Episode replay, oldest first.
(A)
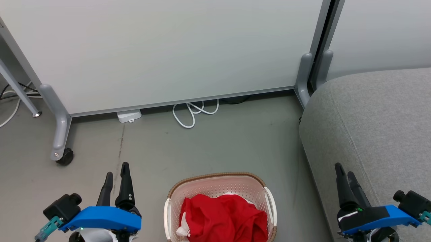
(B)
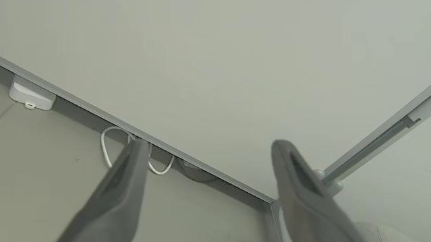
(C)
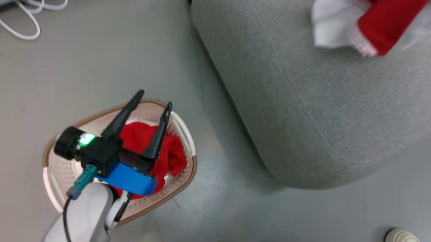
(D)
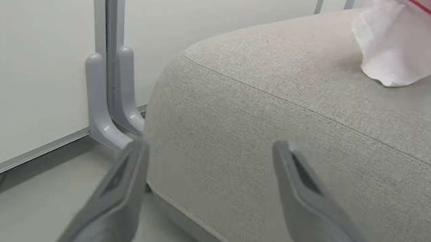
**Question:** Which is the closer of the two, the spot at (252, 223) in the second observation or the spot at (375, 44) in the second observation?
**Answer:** the spot at (375, 44) in the second observation

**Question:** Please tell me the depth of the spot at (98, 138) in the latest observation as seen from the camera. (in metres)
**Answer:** about 0.728 m

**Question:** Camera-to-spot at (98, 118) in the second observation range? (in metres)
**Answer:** about 0.864 m

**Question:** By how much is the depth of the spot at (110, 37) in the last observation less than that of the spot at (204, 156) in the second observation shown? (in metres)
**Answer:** 0.178 m

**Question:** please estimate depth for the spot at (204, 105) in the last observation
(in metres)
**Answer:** about 0.413 m

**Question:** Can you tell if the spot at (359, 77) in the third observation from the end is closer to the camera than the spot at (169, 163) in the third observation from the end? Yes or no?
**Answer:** yes

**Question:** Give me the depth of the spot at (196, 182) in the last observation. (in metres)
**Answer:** about 0.452 m

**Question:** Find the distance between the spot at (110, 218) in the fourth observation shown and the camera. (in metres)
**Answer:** about 0.076 m

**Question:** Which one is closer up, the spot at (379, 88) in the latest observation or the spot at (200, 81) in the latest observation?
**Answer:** the spot at (379, 88) in the latest observation

